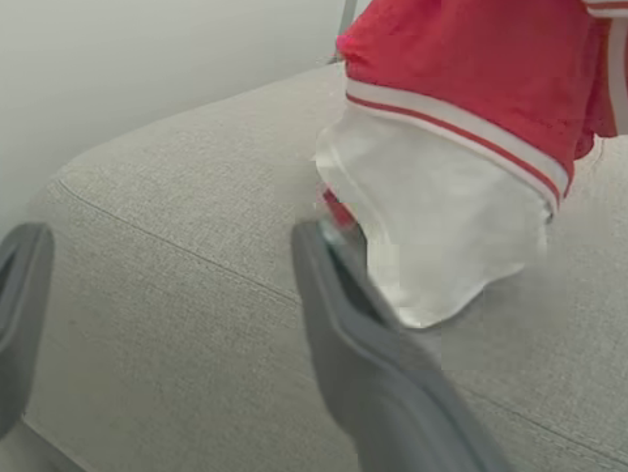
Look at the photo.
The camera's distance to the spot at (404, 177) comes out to 0.36 meters.
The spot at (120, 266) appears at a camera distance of 0.43 meters.
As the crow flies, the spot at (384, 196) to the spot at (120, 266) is 0.19 meters.
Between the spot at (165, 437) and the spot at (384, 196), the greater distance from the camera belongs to the spot at (165, 437).
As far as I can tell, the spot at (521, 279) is 0.41 meters from the camera.
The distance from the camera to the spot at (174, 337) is 0.41 meters.
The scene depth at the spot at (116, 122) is 0.92 meters.
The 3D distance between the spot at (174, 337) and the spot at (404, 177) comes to 0.18 meters.
